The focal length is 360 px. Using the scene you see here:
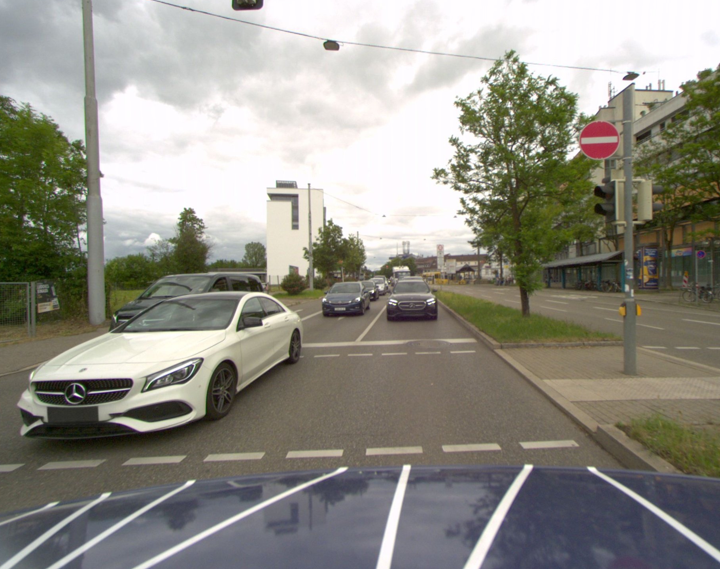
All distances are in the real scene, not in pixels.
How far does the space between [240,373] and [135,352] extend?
1.15 m

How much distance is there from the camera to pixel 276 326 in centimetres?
632

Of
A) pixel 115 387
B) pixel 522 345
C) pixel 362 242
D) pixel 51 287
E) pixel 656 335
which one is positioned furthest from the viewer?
pixel 362 242

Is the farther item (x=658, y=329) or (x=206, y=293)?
(x=658, y=329)

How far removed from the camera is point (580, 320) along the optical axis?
12599 millimetres

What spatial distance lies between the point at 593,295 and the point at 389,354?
28.0 m

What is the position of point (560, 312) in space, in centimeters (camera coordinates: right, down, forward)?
(923, 131, 1535)

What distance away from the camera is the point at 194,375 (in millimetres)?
4059

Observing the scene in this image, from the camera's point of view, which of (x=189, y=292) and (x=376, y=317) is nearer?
(x=189, y=292)

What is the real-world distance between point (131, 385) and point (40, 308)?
38.8 feet

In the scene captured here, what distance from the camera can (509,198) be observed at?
11062 mm

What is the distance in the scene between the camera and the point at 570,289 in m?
35.6

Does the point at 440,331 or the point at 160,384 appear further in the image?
the point at 440,331

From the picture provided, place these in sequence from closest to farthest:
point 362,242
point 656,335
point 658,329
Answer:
1. point 656,335
2. point 658,329
3. point 362,242

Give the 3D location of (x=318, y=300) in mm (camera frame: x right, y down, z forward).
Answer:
(-2937, 1234, 28689)

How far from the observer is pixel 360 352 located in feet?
27.3

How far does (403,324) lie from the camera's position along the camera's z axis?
42.0 ft

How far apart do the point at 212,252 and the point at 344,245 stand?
3511 centimetres

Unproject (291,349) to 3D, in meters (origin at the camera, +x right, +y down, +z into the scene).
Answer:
(-1.21, 1.22, 7.00)

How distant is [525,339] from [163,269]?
219 ft

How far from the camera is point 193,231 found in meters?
66.1

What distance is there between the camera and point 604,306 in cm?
1934

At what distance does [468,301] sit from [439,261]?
12.0 m
